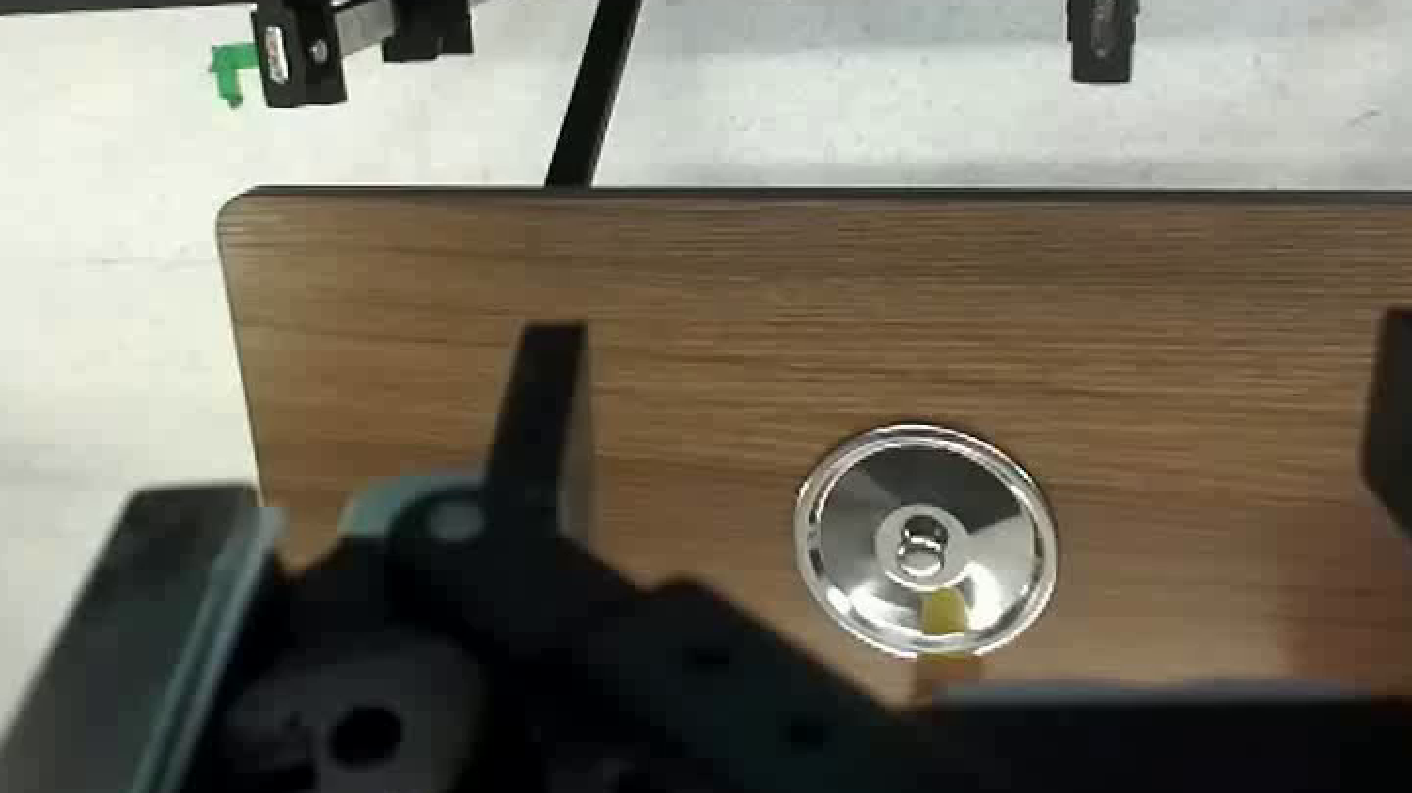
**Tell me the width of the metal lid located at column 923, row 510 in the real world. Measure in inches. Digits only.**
3.8

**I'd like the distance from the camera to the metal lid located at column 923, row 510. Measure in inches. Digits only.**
21.2

